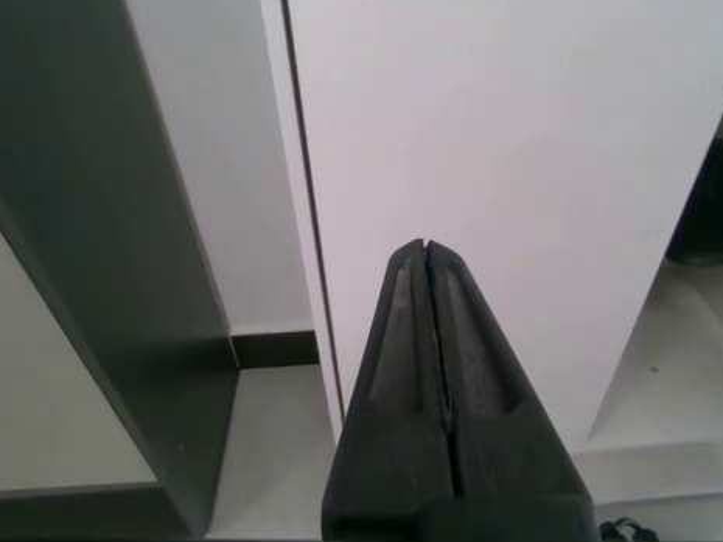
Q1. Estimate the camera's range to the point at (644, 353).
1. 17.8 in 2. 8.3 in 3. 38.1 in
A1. 1. 17.8 in

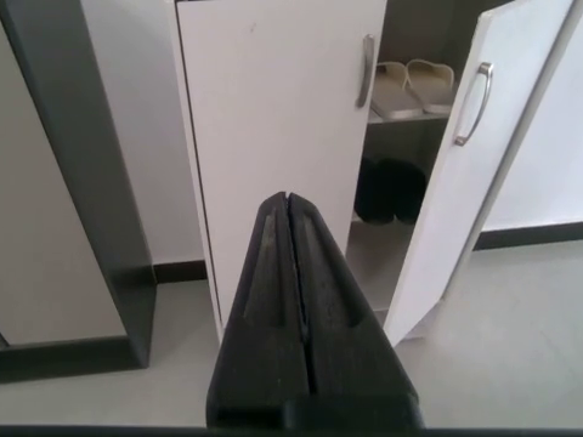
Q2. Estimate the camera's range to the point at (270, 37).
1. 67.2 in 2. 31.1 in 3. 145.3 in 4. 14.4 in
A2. 4. 14.4 in

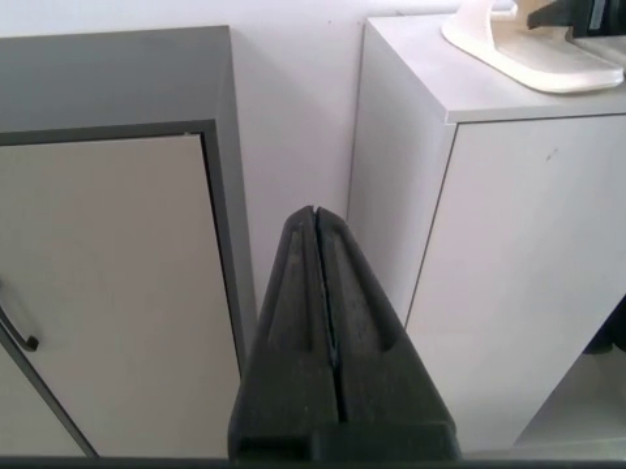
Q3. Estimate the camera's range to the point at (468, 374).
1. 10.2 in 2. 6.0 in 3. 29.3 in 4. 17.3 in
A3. 4. 17.3 in

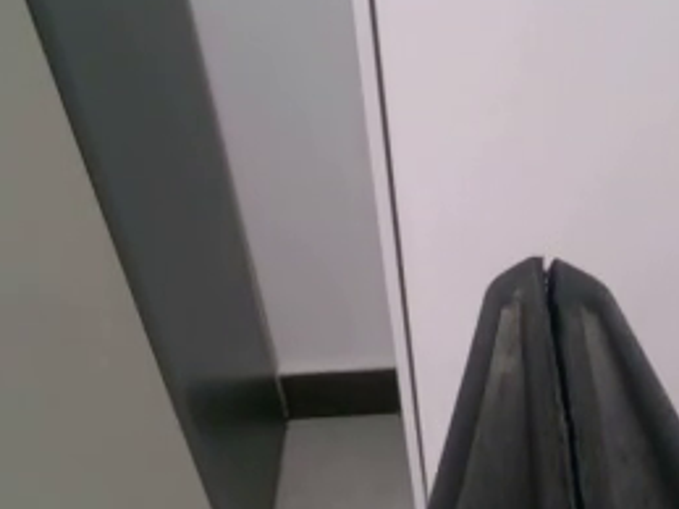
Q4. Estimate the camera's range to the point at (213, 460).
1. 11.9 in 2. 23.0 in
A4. 2. 23.0 in

